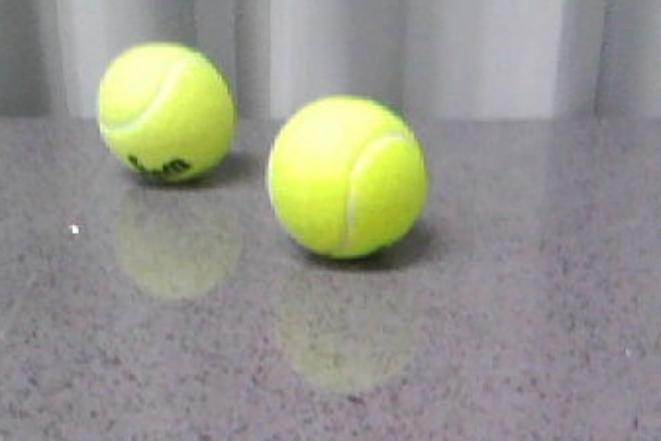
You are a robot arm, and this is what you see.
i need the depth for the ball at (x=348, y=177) about 14.8in
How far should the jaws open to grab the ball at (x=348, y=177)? about 2.6in
